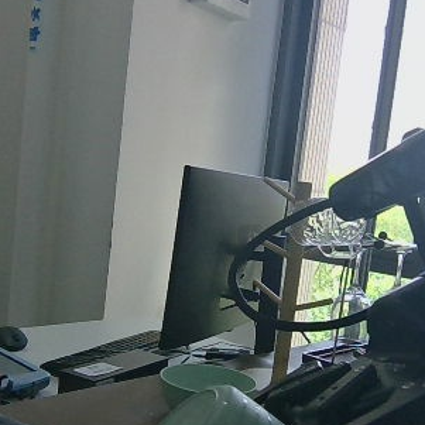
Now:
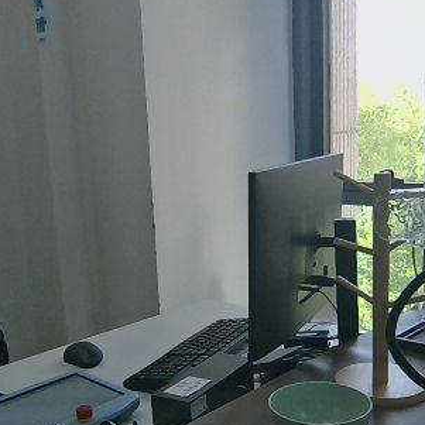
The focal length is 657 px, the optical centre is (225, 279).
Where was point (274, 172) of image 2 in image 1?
[211, 174]
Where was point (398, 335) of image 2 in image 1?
[309, 352]
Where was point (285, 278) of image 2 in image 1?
[208, 282]
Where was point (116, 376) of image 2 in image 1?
[35, 359]
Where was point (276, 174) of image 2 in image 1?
[212, 175]
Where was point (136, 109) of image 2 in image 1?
[111, 128]
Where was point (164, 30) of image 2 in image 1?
[150, 59]
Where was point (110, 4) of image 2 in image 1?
[103, 27]
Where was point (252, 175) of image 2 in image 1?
[187, 169]
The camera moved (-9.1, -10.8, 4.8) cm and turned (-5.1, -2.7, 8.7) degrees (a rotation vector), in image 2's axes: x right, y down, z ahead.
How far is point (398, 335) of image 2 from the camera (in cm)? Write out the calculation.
Match in image 1: (309, 352)
Lens distortion: small
With the camera's turn undone = (309, 352) rotated by (5.1, 2.7, -8.7) degrees = (346, 278)
Parallax in y = 278 - 335 = -57 px
Pixels from centre = 278 - 279 = -1 px
Depth = (focal length * move down - pixels from centre * move ahead) / parallax = (657 * (-10.8) - (-1) * 4.8) / (-57) = (-7095.6 - (-4.8)) / (-57) = -7090.8 / (-57) = 124.4 cm
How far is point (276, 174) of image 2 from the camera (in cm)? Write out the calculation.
Match in image 1: (212, 175)
Lens distortion: small
With the camera's turn undone = (212, 175) rotated by (5.1, 2.7, -8.7) degrees = (223, 115)
Parallax in y = 115 - 174 = -59 px
Pixels from centre = 115 - 279 = -164 px
Depth = (focal length * move down - pixels from centre * move ahead) / parallax = (657 * (-10.8) - (-164) * 4.8) / (-59) = (-7095.6 - (-787.2)) / (-59) = -6308.4 / (-59) = 106.9 cm
